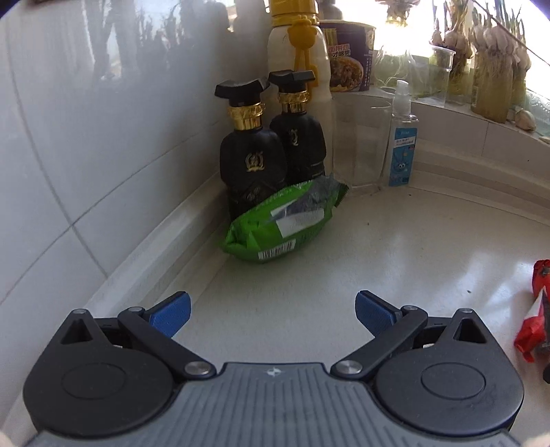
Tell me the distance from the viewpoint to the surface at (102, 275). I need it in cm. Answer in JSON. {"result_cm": 14.2}
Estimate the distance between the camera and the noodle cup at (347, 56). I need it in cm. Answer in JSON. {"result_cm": 25.8}
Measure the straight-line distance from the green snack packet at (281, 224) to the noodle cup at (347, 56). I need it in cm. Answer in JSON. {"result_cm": 24.4}
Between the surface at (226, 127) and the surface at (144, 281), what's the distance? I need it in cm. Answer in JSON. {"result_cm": 16.2}
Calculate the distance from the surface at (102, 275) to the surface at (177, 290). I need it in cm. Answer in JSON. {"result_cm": 6.7}
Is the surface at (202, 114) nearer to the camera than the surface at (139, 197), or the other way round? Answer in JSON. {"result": "surface at (139, 197)"}
